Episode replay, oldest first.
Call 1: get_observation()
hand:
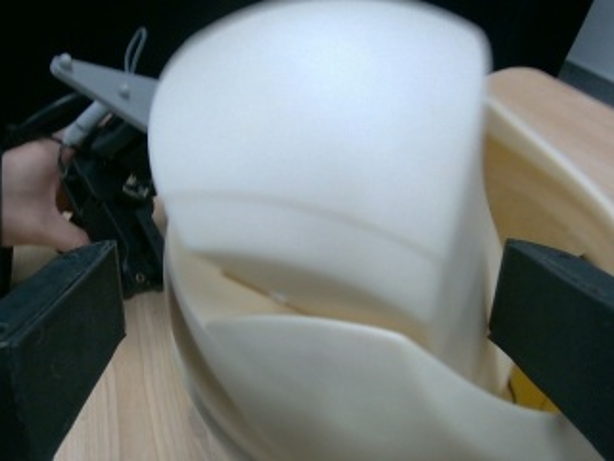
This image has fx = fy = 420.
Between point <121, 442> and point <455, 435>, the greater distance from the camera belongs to point <121, 442>.
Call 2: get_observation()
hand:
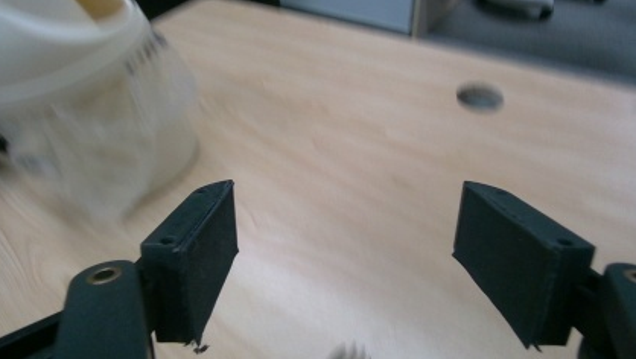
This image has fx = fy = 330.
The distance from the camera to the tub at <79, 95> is 22.5 cm.
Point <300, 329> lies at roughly 22.5 cm from the camera.
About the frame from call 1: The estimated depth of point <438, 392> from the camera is 7.0 cm.
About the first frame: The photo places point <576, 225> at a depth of 12.8 cm.
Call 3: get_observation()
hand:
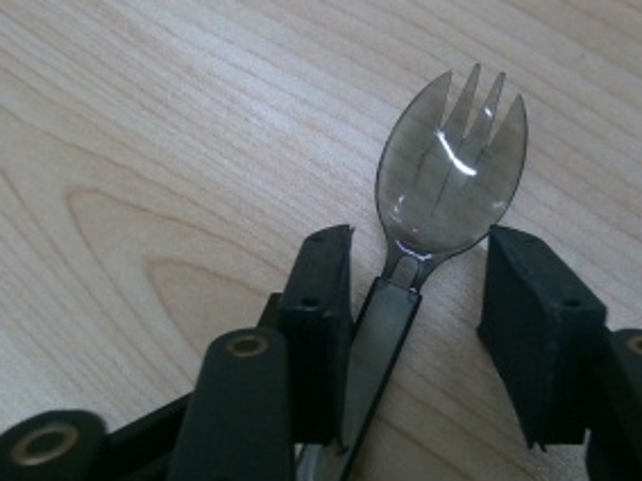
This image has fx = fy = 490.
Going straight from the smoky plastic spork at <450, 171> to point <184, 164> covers 6.9 cm.
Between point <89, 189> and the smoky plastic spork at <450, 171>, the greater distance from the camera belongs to point <89, 189>.
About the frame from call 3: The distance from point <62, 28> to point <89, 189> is 4.8 cm.
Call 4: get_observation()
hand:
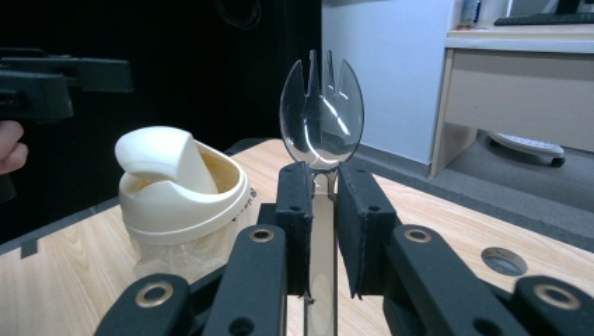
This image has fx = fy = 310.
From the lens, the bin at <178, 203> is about 27.9 cm away.
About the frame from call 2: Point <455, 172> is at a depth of 30.0 cm.
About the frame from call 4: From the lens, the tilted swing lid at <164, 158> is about 27.8 cm away.
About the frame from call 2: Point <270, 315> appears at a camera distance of 23.3 cm.
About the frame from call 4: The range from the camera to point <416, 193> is 52.9 cm.
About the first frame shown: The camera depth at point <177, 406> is 23.5 cm.
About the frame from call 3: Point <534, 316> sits 7.1 cm from the camera.
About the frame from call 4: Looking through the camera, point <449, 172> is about 167.3 cm away.
